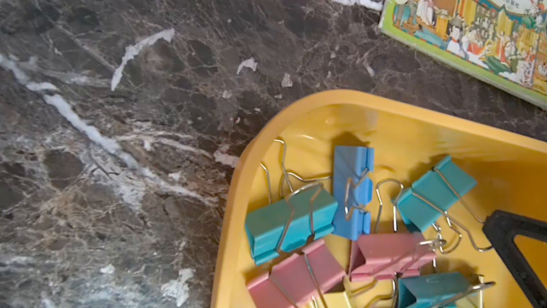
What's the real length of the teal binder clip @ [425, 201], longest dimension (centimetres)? 4.9 cm
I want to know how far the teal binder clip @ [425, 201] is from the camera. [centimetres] 23.6 cm
